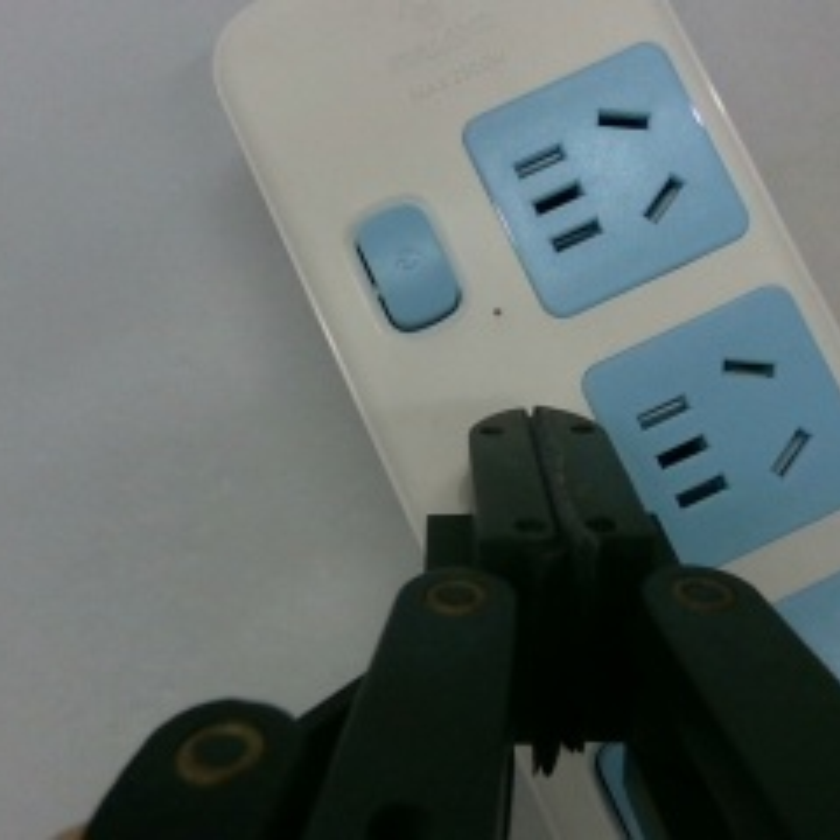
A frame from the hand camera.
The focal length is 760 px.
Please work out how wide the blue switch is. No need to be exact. 12 mm.
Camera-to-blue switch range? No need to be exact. 114 mm.
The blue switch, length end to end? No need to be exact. 18 mm.
